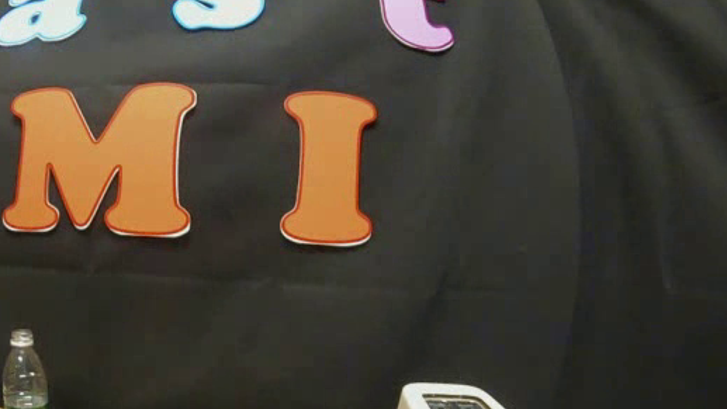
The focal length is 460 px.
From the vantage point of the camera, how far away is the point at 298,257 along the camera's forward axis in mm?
700

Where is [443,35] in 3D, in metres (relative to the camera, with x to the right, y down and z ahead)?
(0.187, -0.378, 0.844)

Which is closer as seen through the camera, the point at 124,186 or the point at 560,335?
the point at 124,186

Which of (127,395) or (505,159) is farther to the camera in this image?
(505,159)

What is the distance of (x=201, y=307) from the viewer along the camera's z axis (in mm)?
653

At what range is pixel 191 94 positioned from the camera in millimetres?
683

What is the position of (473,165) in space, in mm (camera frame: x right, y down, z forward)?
(204, -84, 807)

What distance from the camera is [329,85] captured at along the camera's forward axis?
0.753 metres

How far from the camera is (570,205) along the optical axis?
86.3 centimetres

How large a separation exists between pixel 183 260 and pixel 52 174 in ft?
0.923

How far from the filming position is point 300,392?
68.1 centimetres

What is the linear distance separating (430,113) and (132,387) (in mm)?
749

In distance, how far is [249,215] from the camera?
0.687 meters

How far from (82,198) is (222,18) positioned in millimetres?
442

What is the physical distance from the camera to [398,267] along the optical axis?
0.744m

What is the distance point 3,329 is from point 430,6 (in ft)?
3.571

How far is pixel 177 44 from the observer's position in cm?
69.5

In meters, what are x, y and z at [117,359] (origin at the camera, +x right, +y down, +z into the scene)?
(-0.390, 0.285, 0.608)

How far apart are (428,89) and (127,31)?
1.791 ft

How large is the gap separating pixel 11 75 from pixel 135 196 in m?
0.371
